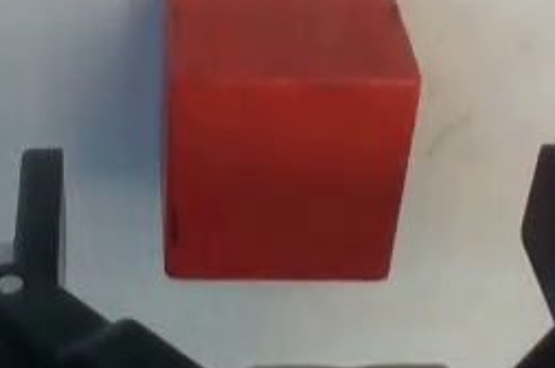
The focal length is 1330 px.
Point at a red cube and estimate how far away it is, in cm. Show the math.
Location: (292, 64)
Opposite edges: (167, 123), (413, 123)
Size in pixels = 413 - 167 = 246 px
Real size ≈ 4.9 cm
Distance = focal length × real size / size in pixels = 1330 × 4.9 / 246 = 26.5 cm
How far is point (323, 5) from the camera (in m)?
0.285
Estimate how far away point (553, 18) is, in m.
0.307
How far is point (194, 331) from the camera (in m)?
0.366
